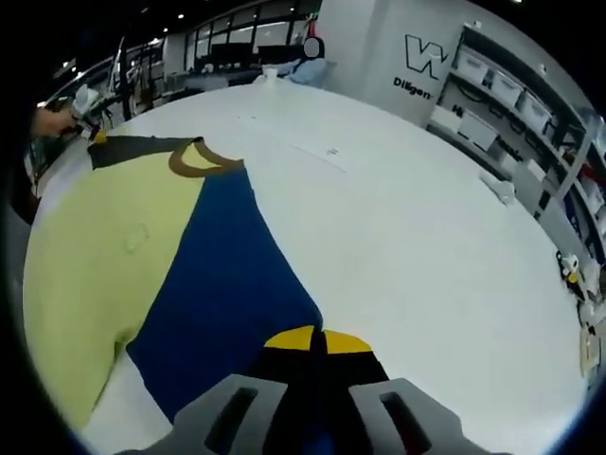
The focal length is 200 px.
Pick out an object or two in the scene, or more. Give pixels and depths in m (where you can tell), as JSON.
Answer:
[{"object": "brown collar", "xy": [203, 161], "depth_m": 0.219}, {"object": "blue panel", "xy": [227, 284], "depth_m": 0.129}, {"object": "pale yellow panel", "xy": [104, 256]}]

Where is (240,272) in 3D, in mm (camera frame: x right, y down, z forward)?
(-53, 26, 137)

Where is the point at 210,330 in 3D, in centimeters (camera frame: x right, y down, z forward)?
(-6.6, 6.0, 10.6)

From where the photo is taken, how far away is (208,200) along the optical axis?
0.574 ft

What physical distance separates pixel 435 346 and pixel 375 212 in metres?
0.147

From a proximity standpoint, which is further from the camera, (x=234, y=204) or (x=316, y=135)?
(x=316, y=135)

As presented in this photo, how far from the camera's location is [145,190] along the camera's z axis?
0.172 m

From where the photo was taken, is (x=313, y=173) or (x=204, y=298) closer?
(x=204, y=298)

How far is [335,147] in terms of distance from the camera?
0.303 metres

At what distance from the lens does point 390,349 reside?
119 mm

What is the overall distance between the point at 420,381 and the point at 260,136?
1.205ft

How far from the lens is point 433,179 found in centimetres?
31.0

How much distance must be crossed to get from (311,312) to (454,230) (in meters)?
0.222

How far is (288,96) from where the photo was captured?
0.549m

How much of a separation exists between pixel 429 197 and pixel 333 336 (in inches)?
10.18

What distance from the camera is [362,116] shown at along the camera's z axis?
0.500 m

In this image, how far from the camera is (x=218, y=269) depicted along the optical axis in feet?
0.440

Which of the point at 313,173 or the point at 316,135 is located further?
the point at 316,135
